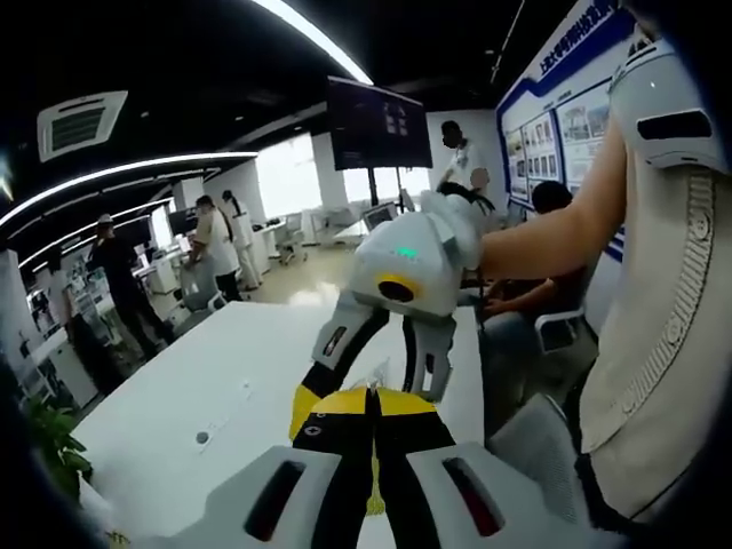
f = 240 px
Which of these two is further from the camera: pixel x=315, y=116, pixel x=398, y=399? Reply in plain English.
Between pixel x=315, y=116 and pixel x=398, y=399, the object deeper in the scene is pixel x=315, y=116.
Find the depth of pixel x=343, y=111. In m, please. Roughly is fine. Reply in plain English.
The depth of pixel x=343, y=111 is 0.68 m.
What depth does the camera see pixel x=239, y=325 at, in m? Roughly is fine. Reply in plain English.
Along the camera's viewing axis, pixel x=239, y=325 is 0.92 m out.
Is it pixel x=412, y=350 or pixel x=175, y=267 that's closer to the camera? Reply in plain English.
Out of pixel x=412, y=350 and pixel x=175, y=267, closest to the camera is pixel x=412, y=350.
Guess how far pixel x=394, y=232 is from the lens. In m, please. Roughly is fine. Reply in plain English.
The depth of pixel x=394, y=232 is 0.14 m.
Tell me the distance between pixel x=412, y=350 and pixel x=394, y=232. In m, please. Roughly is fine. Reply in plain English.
Measured in 3D, the distance from pixel x=412, y=350 to pixel x=394, y=232 is 0.09 m.
